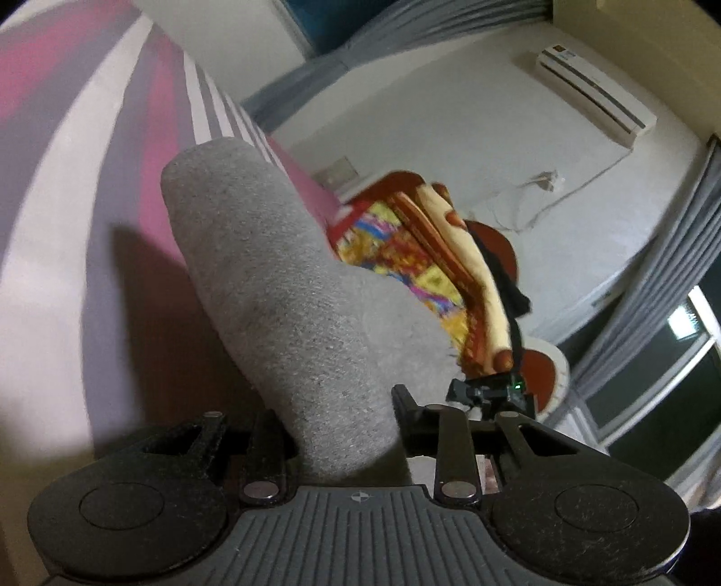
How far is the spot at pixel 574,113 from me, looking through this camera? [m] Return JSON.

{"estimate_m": 1.401}

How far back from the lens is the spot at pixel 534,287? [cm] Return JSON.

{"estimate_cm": 137.6}

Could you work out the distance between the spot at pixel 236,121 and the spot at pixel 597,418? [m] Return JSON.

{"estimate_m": 1.718}

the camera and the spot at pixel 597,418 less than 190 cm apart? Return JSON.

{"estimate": true}

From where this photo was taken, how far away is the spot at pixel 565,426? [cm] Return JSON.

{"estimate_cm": 118.5}

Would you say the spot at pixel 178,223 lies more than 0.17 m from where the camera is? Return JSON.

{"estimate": false}

